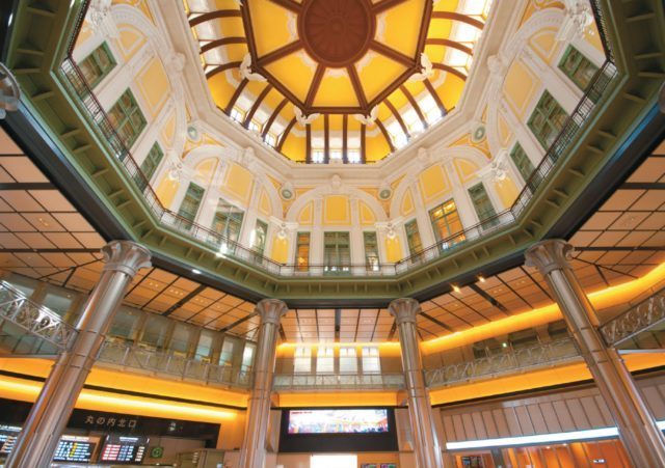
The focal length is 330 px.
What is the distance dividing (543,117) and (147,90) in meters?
16.3

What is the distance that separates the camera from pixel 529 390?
51.1 ft

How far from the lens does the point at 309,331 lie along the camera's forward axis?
19750mm

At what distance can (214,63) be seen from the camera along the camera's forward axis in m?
18.3

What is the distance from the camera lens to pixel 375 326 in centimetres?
1914

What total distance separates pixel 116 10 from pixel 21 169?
6942 millimetres

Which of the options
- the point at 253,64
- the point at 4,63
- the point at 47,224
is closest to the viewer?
the point at 4,63

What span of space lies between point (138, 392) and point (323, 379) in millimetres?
9310

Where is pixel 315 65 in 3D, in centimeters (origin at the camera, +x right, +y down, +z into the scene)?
(-105, -1029, 1994)

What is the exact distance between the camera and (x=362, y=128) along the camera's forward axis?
72.5 ft

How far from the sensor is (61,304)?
585 inches

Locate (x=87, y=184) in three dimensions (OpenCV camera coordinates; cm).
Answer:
(-738, -150, 984)

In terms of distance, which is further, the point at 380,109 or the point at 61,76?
the point at 380,109

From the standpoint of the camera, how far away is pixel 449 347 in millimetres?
20266

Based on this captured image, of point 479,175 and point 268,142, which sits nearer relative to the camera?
point 479,175

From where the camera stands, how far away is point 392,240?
18797 mm

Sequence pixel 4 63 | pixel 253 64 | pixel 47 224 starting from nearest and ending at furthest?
pixel 4 63 < pixel 47 224 < pixel 253 64

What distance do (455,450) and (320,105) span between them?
21.3 m

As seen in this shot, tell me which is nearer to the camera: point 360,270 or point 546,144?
point 546,144

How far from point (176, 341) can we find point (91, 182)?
1082 cm

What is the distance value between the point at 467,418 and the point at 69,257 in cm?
2009

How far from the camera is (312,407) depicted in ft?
57.8

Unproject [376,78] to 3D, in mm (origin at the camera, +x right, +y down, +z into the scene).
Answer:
(2733, -9644, 20188)
